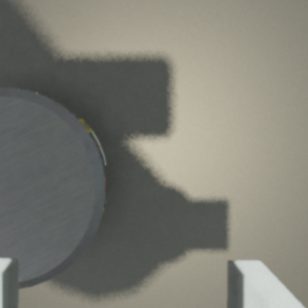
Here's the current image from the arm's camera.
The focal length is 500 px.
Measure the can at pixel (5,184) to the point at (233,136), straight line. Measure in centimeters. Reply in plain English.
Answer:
distance from the can at pixel (5,184) to the point at (233,136) is roughly 10.8 cm
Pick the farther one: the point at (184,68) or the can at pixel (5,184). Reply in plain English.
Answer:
Comparing the point at (184,68) with the can at pixel (5,184), the object at greater depth is the point at (184,68).
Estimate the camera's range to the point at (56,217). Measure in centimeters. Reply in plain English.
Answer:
In this image, the depth of the point at (56,217) is roughly 20.7 cm.
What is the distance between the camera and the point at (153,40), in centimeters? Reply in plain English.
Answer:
The z-distance from the camera to the point at (153,40) is 23.9 cm.
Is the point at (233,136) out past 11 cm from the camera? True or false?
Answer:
True
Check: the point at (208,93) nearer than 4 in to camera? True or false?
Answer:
False
